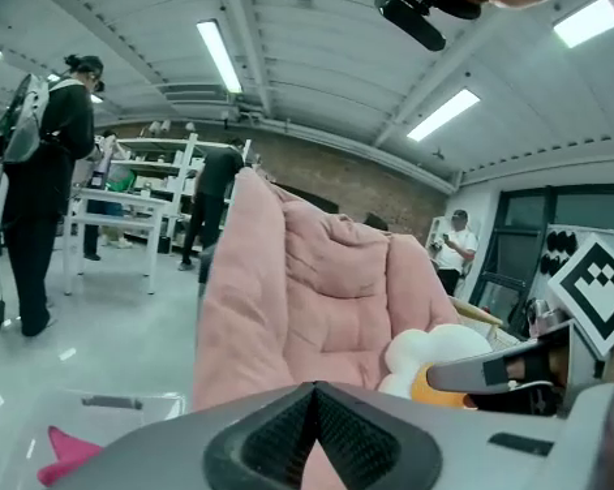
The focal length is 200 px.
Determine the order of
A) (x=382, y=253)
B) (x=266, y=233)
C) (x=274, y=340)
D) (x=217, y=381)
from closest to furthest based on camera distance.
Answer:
1. (x=217, y=381)
2. (x=274, y=340)
3. (x=266, y=233)
4. (x=382, y=253)

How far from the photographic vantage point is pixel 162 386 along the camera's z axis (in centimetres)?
60.6

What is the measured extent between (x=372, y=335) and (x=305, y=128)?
139.94 inches

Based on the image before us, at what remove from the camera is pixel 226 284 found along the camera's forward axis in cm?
22.7

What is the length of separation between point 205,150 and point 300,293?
3566mm

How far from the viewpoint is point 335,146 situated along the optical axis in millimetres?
3359

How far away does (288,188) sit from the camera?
1.002 m

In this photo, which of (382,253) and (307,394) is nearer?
(307,394)

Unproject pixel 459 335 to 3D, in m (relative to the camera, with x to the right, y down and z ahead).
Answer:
(0.350, 0.192, 0.345)

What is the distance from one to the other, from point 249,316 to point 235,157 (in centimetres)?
242.2

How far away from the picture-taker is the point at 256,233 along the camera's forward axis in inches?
12.85

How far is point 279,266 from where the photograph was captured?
0.356m

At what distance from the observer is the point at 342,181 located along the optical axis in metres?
3.606

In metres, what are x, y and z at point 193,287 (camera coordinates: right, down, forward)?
(-1.145, 0.392, 1.788)

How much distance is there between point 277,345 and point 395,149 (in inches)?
160.83

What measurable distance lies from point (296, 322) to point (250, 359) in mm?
217

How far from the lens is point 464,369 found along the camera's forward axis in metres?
0.100

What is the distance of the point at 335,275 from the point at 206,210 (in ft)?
7.152

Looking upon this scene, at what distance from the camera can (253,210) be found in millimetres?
357

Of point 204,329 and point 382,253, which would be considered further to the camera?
point 382,253

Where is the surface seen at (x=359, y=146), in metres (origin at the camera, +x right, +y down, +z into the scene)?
(0.876, -1.718, 3.256)

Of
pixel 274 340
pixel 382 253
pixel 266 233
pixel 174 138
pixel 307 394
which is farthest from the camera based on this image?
pixel 174 138

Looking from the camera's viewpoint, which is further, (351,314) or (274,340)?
(351,314)
